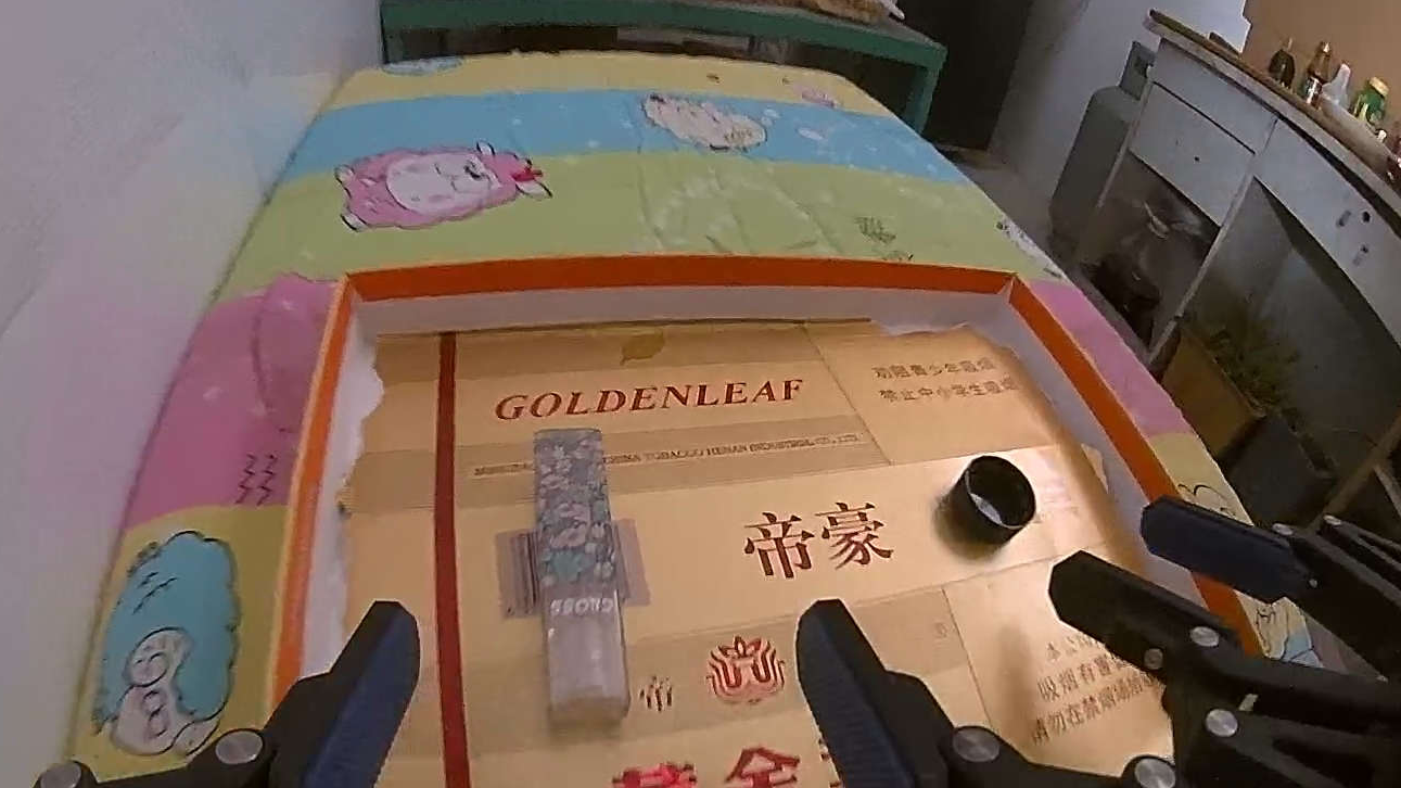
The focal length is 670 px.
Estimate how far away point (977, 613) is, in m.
0.184
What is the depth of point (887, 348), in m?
0.270
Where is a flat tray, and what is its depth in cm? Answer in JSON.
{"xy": [317, 504], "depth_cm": 17.5}
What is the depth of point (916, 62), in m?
0.813
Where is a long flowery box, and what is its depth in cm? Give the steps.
Position in the image: (577, 547)
Opposite edges: (536, 580), (623, 574)
Size in the image = sqrt((623 - 536)**2 + (580 - 574)**2) = 87 px
Actual size ~ 2.2 cm
Depth = focal length * actual size / size in the image = 670 * 2.2 / 87 = 16.9 cm
